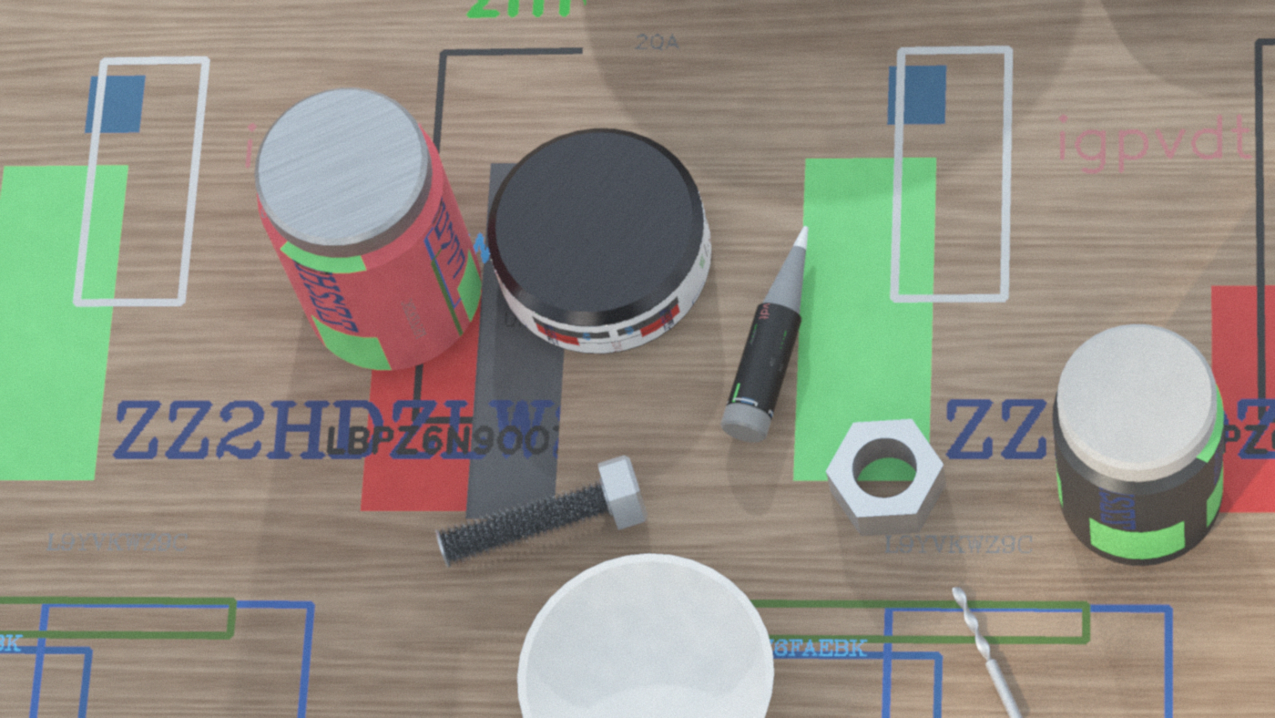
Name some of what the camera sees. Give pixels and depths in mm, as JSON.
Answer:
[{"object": "can", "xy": [599, 241], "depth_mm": 1621}, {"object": "jar", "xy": [1138, 445], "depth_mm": 1492}]

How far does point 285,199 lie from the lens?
1.552 metres

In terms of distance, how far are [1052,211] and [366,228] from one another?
0.918 ft

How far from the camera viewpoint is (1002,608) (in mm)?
1578

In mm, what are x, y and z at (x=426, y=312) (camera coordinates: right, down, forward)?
(-81, -18, 1608)

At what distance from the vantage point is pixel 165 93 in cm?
171.1

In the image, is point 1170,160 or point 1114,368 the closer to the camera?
point 1114,368

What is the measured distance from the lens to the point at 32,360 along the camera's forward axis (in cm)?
167.0

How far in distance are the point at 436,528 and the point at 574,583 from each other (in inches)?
2.83

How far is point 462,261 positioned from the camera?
5.294ft

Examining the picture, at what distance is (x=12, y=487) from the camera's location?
164.9 centimetres

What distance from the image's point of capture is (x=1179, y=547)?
156.2 cm

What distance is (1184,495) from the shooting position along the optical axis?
1517mm

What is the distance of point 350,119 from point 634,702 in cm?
24.3

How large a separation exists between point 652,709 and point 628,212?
195mm

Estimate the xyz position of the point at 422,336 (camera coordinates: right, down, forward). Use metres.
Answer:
(-0.083, -0.009, 1.622)

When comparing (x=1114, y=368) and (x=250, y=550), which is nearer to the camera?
(x=1114, y=368)
